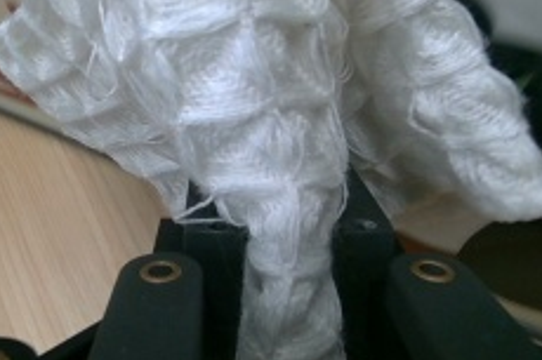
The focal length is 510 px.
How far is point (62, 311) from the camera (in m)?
0.172
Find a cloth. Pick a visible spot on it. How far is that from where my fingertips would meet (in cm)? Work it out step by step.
Where the fingertips would meet: pixel (265, 194), depth ≈ 11.2 cm
Cloth: pixel (281, 118), depth ≈ 7.3 cm
Forward = object depth - fingertip depth = 7.3 - 11.2 = -3.9 cm
Right of the fingertips ≈ -0.1 cm
Down from the fingertips ≈ -1.3 cm
Distance = √(forward² + right² + down²) = √((-3.9)² + (-0.1)² + (-1.3)²) = 4.1 cm
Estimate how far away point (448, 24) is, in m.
0.078
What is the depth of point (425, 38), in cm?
8.0
